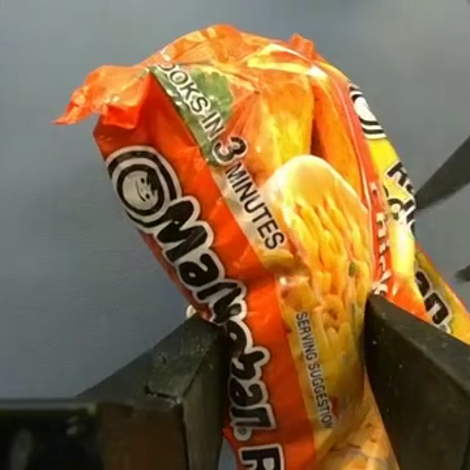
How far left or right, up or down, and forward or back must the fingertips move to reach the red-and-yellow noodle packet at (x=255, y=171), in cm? left 1.1 / up 3.9 / back 1.4
